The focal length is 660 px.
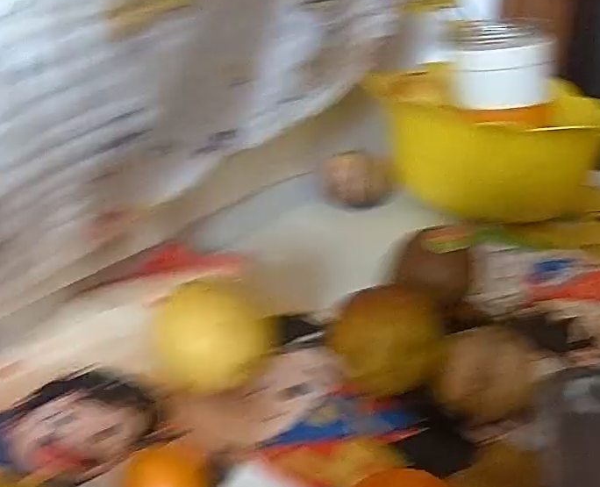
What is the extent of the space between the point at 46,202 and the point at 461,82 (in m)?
0.34

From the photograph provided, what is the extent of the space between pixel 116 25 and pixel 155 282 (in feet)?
0.55

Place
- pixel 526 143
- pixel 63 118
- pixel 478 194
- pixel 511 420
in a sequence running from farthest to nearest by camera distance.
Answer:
pixel 478 194
pixel 526 143
pixel 511 420
pixel 63 118

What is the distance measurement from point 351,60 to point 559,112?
218mm

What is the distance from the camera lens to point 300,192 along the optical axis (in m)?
0.53

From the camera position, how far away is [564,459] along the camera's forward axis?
0.26 meters

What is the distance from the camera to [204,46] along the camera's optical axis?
1.240 ft

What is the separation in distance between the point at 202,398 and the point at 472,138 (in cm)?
27.2

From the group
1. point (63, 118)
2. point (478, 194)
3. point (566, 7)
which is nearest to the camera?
point (63, 118)

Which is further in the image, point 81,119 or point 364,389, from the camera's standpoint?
point 364,389

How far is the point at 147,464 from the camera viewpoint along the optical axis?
234mm

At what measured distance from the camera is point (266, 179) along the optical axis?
0.49m

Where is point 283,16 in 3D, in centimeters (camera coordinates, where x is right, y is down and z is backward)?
(-1.4, -15.3, -42.0)

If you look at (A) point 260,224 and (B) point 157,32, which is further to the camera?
(A) point 260,224

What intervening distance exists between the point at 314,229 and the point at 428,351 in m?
0.22

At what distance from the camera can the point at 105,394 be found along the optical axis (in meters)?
0.32

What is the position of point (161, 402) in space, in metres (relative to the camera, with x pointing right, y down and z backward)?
(-0.070, 0.077, -0.313)

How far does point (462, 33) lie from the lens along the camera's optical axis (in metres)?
0.48

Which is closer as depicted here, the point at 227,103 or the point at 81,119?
the point at 81,119

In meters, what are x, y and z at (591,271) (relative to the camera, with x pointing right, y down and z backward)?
(0.193, 0.015, -0.402)

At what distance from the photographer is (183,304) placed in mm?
306

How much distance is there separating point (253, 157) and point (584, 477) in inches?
12.30

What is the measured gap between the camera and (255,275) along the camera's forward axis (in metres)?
0.43
